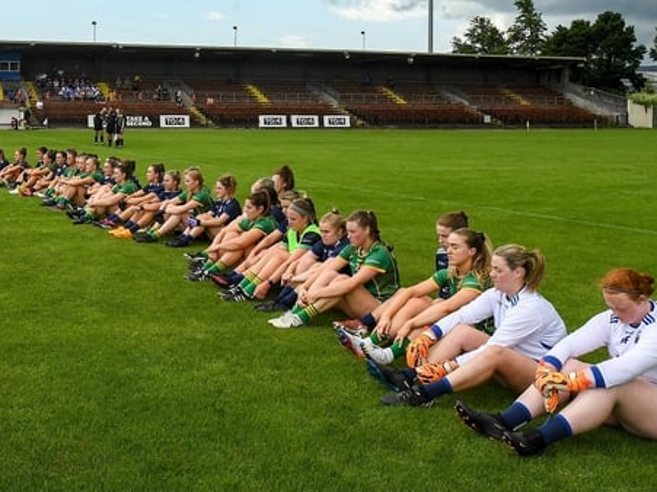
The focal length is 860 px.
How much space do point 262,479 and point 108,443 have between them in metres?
1.02

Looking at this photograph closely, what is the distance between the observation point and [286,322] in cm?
767

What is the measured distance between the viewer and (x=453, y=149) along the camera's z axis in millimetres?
34924

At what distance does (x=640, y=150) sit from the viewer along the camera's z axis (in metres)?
34.0

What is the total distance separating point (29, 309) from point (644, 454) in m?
5.74

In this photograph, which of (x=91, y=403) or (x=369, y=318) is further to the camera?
(x=369, y=318)

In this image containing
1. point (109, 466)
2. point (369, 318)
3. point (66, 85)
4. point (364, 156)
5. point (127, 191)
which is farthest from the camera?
point (66, 85)

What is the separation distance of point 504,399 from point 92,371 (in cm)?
297

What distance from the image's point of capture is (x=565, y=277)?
9.95 m

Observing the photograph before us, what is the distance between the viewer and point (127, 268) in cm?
1033

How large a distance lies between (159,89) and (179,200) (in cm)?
5576

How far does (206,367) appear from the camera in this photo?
646cm

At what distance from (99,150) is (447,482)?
97.5ft

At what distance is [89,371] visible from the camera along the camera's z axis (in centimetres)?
628

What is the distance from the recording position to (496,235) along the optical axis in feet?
42.4

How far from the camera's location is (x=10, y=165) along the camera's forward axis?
67.6 ft

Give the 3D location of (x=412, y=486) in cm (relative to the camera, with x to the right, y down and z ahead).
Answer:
(44, 126, 446)

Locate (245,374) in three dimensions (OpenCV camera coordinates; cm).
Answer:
(-61, 95, 629)

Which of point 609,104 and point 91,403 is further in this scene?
point 609,104

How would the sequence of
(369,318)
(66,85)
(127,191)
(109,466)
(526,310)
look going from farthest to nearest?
(66,85) → (127,191) → (369,318) → (526,310) → (109,466)

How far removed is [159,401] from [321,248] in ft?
10.1

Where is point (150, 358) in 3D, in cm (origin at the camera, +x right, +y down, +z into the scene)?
(-138, 87, 664)

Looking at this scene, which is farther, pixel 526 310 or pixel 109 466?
pixel 526 310
